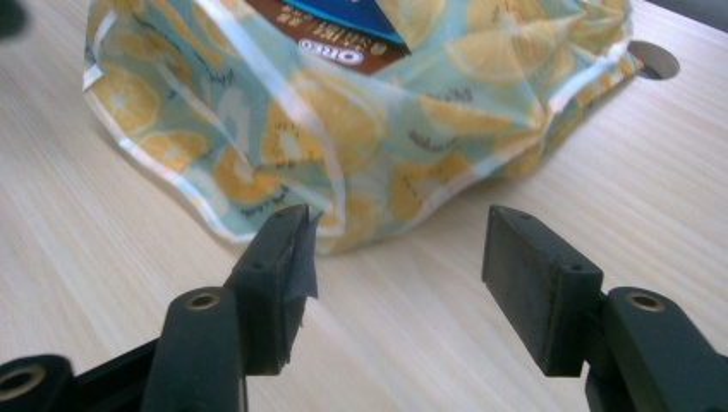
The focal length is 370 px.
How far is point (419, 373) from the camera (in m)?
0.176
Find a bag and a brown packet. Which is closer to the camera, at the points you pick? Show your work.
Bag: at (370, 129), depth ≈ 17.3 cm
Brown packet: at (342, 47), depth ≈ 22.1 cm
Depths: 17.3 < 22.1
Closer to the camera: bag
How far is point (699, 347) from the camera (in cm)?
5.6
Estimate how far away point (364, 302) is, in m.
0.193
